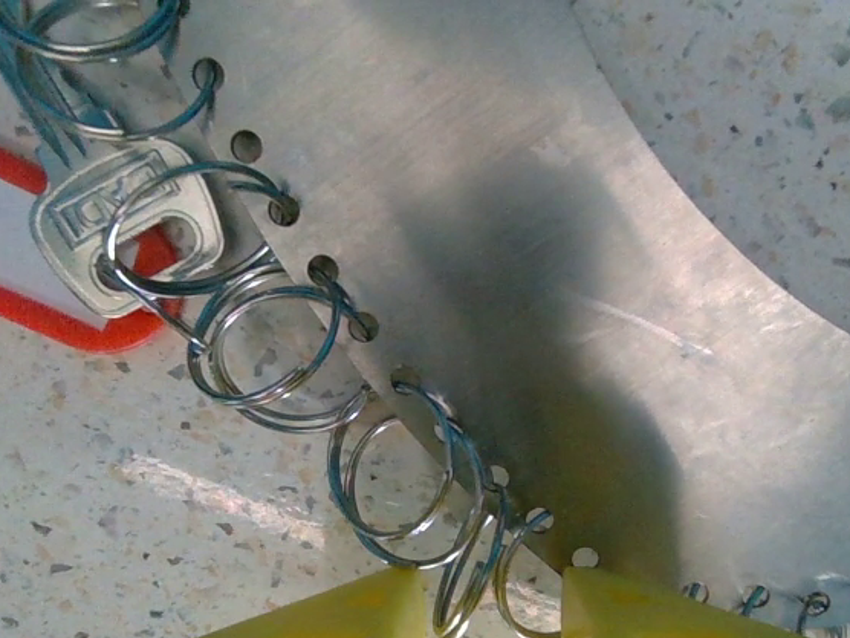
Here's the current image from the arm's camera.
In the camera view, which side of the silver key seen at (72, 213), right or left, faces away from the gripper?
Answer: left
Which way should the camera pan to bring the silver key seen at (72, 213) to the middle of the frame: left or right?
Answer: left
